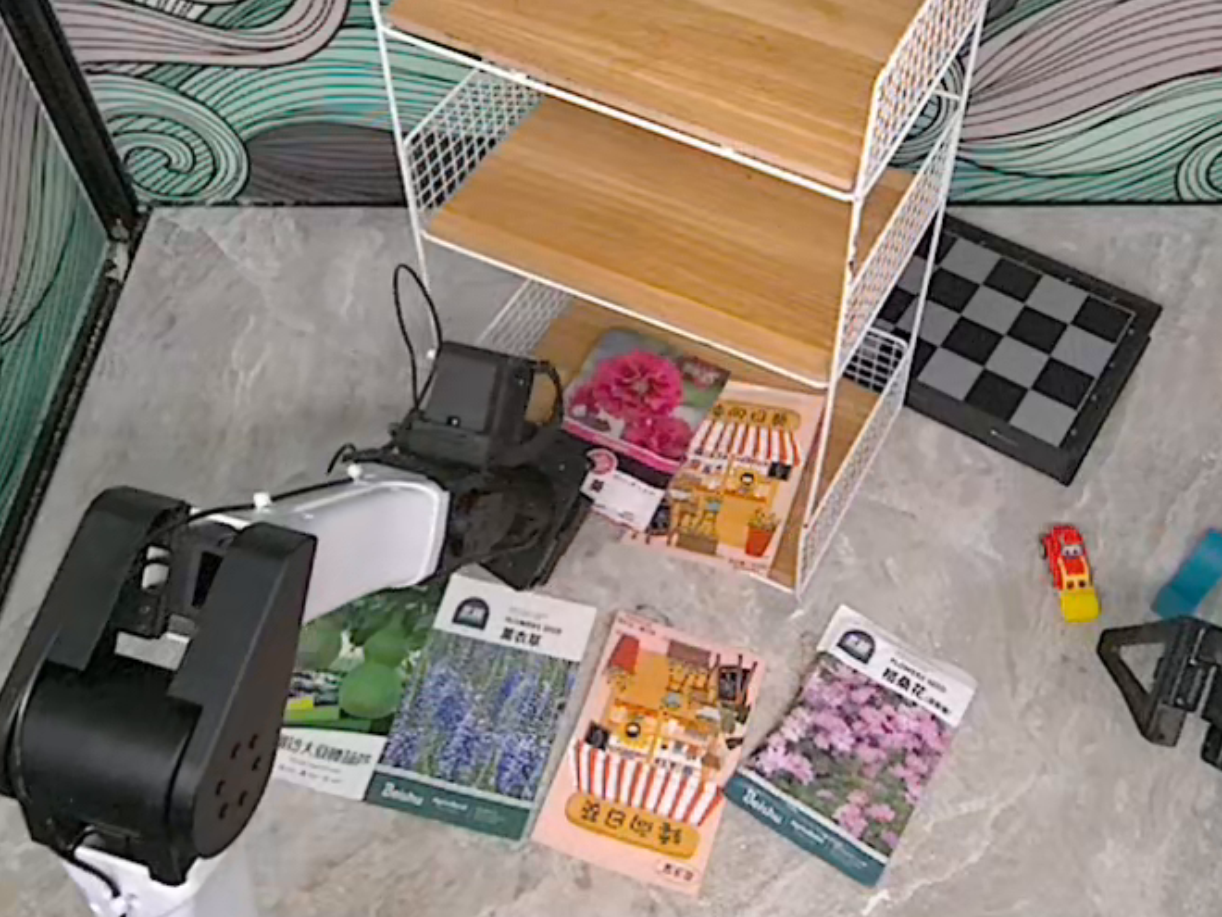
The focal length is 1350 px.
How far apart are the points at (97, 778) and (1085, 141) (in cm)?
99.5
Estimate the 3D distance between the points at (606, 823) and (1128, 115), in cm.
76.0
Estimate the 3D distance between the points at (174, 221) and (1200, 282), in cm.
92.7
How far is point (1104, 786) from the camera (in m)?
0.90
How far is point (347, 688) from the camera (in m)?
0.94
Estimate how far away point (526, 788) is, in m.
0.89
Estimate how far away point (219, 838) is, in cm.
51.3
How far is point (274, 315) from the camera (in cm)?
116.9
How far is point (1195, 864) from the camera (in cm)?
86.0
